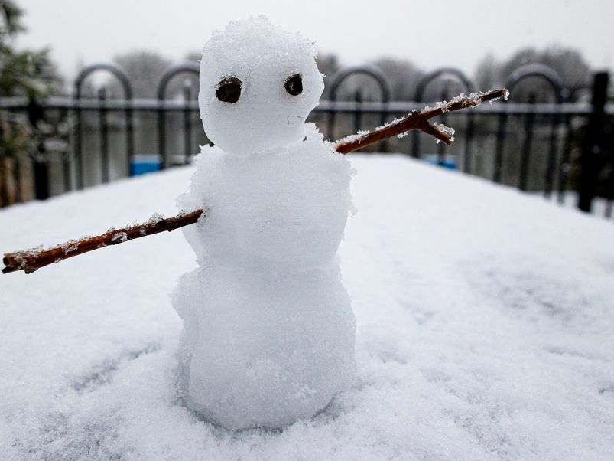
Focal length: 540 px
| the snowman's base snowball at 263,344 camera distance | 30 cm |
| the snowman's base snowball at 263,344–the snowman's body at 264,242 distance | 6 cm |
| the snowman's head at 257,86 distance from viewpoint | 28 cm |
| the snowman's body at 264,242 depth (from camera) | 29 cm |
